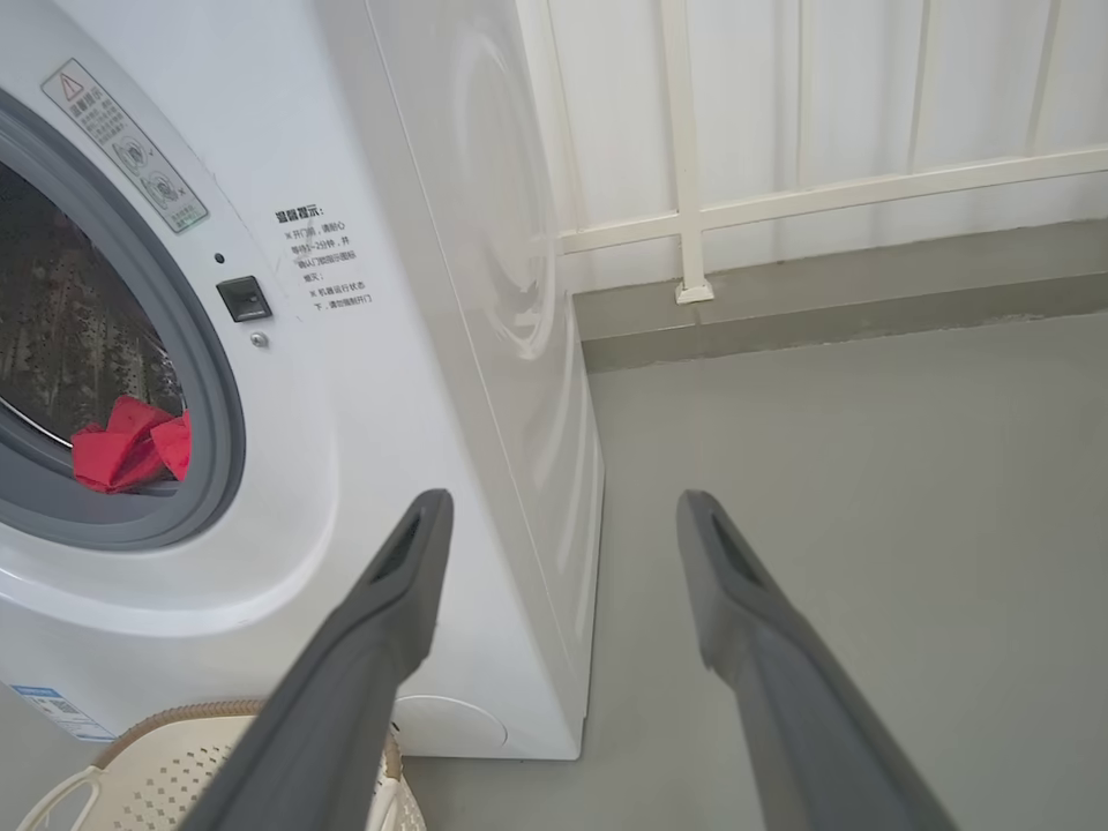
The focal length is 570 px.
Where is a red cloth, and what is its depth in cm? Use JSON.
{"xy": [118, 463], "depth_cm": 45.3}
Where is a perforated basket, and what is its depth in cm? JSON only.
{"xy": [149, 775], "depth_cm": 50.3}
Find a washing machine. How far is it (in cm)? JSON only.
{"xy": [191, 206], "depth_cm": 26.5}
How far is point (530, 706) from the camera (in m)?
0.46
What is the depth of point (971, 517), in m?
0.66
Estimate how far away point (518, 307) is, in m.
0.45
